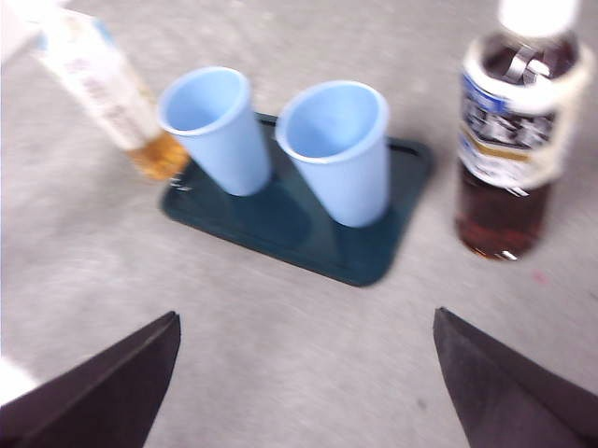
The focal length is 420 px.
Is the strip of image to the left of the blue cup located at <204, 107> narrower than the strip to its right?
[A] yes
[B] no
A
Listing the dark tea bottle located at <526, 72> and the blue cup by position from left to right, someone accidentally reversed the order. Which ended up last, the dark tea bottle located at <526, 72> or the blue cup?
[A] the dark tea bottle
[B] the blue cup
B
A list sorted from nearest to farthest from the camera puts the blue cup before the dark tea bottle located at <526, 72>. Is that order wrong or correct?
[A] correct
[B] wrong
B
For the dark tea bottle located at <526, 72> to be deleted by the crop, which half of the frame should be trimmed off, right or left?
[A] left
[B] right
B
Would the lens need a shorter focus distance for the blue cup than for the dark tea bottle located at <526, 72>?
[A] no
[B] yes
A
